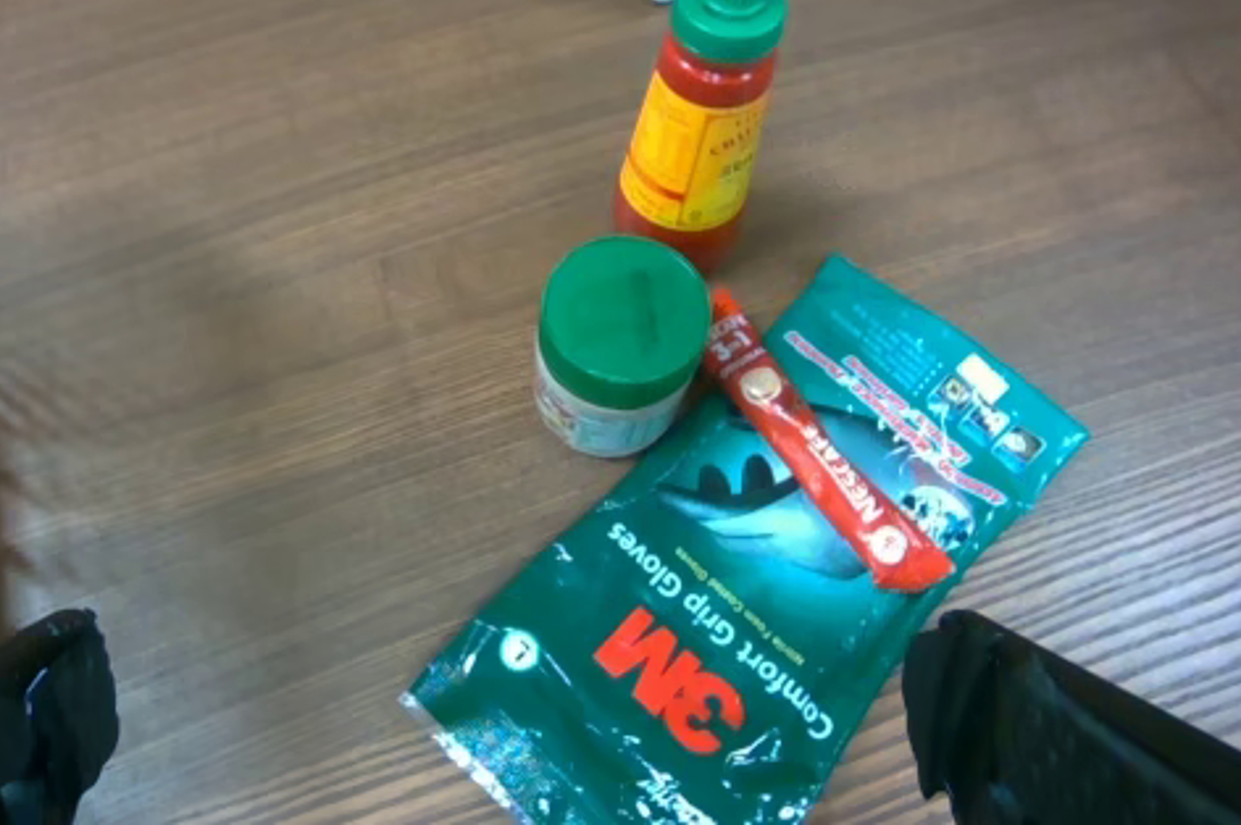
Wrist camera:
1. the green lid at x=621, y=321, width
In centimetres, please. Answer in JSON.
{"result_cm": 6.4}
